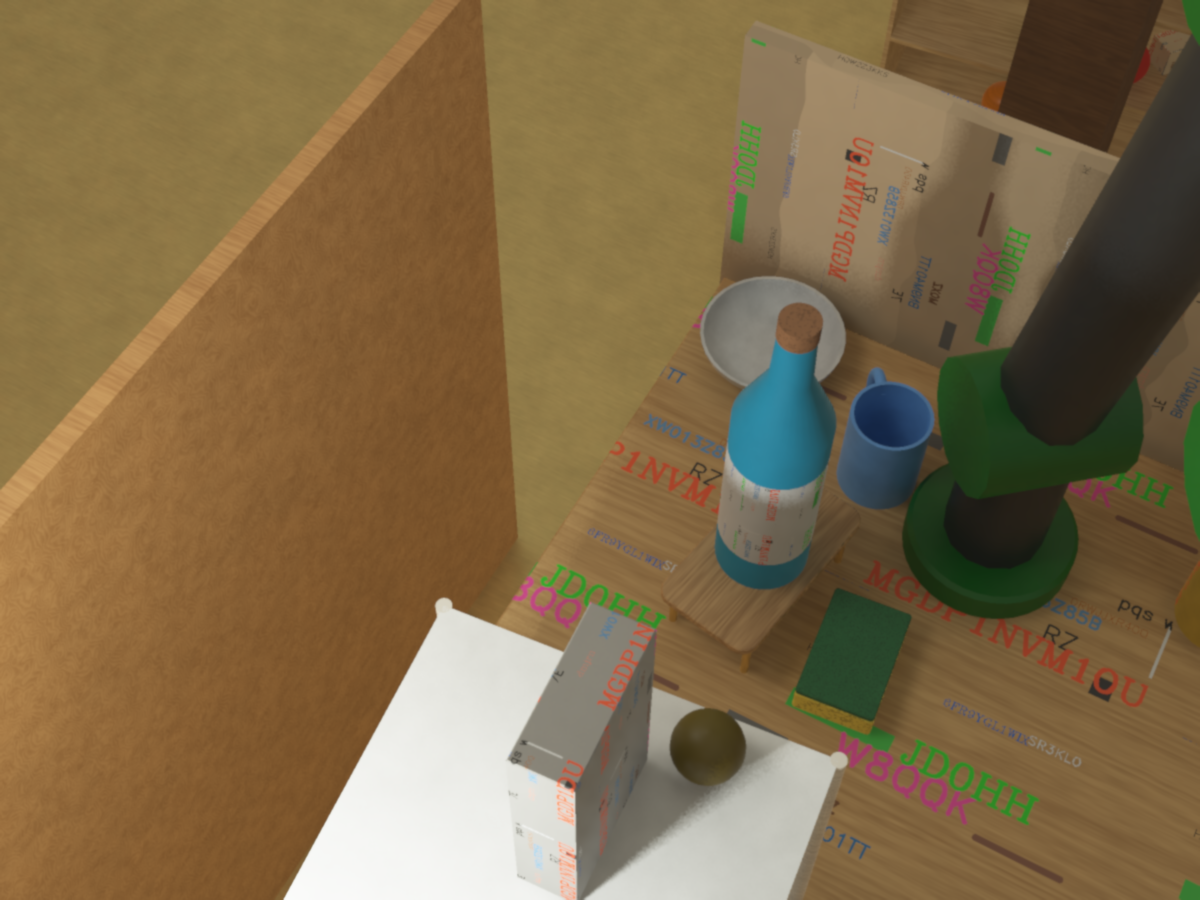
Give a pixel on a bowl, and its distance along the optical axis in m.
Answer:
(753,324), 1.561 m

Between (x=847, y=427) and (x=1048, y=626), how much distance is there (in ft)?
0.765

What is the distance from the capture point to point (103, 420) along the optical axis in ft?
4.012

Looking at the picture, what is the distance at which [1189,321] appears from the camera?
1360mm

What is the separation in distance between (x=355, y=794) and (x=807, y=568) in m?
0.483

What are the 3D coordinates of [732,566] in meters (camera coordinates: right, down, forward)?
(0.105, 0.092, 1.332)

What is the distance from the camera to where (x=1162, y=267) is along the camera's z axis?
989 mm

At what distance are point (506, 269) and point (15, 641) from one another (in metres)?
1.386

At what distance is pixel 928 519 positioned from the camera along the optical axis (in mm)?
1410

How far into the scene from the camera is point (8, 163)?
2644 mm

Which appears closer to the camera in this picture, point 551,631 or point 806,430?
point 806,430

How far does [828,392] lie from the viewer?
1.524m

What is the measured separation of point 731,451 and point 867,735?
0.280 m

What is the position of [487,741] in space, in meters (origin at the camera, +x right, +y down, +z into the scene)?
(-0.068, 0.177, 1.022)

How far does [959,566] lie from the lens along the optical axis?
138.5cm

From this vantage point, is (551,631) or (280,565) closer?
(551,631)

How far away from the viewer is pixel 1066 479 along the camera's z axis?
125.5 centimetres

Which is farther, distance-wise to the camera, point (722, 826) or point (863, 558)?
point (863, 558)

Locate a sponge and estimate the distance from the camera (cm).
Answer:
[851, 661], 134.1 cm
